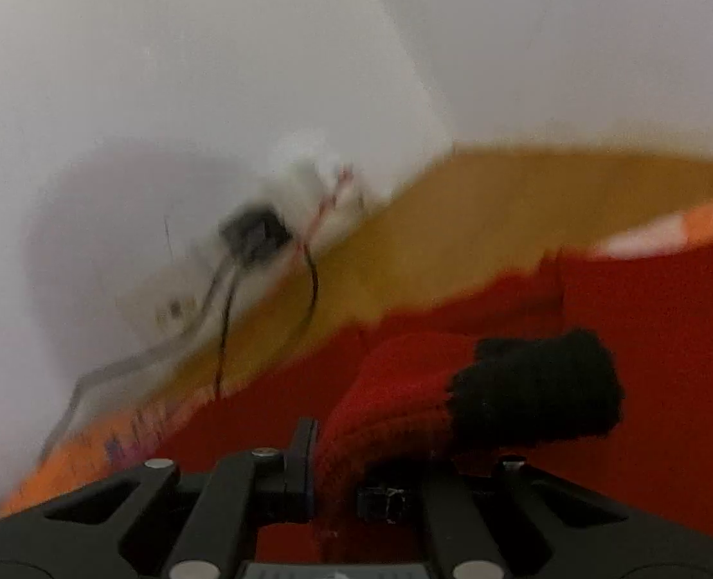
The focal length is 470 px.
Q: Is the black knit cuff seen at x=539, y=392 more remote from the camera than the spot at pixel x=225, y=329?
A: nope
Q: Is the spot at pixel x=100, y=378 more remote from the camera than the spot at pixel x=638, y=342?
A: yep
Q: What is the depth value of the spot at pixel x=278, y=324? Give it in cm.
A: roughly 44.6 centimeters
Q: does the spot at pixel x=392, y=4 sit further than 70 centimeters away from the lens
A: nope
Q: In this picture, how far from the camera is the spot at pixel x=159, y=238? Give it in cm.
A: roughly 43.4 centimeters
Q: Distance of the spot at pixel x=496, y=188 from the lens? Give it in cm.
A: roughly 45.3 centimeters
